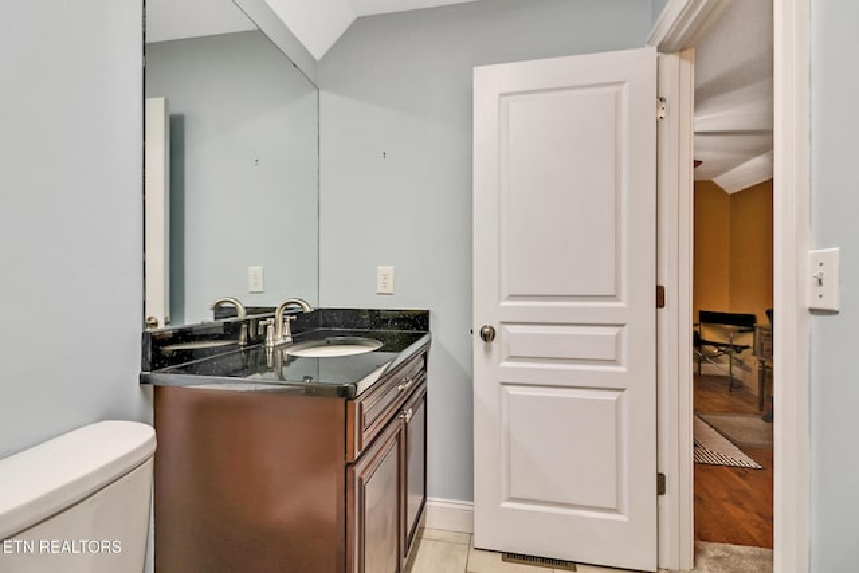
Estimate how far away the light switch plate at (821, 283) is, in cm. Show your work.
Endpoints: (823, 248), (823, 311)
True size ≈ 11.0 cm
Size in the image = 311 - 248 = 63 px
Focal length ≈ 420 px
Distance from the camera = focal length · true size / size in the image = 420 · 11.0 / 63 = 73.3 cm
